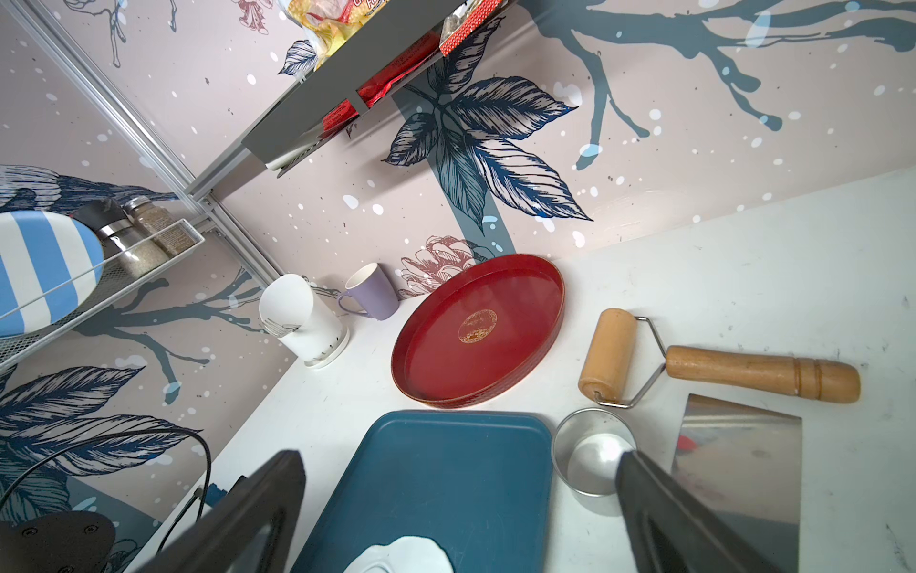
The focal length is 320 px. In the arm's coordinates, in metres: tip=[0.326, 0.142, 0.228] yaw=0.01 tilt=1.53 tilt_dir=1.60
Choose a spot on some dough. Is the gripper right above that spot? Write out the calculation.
Dough: pixel (401, 555)
Where the gripper would land: below the image
Gap right in the image ~ -0.167 m
Gap up in the image ~ 0.090 m
Image right, in the arm's axes = (cos(yaw), sin(yaw)) = (cos(0.01), sin(0.01)) = (1.000, 0.010)
Image up, in the arm's axes = (-sin(yaw), cos(yaw)) = (-0.010, 1.000)
Move = gap right * image right + gap up * image up = -0.167 * (1.000, 0.010) + 0.090 * (-0.010, 1.000) = (-0.168, 0.088) m
New position = tip + move = (0.326, 0.142) + (-0.168, 0.088) = (0.158, 0.230) m
Distance to move = sqrt((-0.168)**2 + 0.088**2) = 0.190 m
Lined up (within 0.02 m)? 0.190 >= 0.02, so no
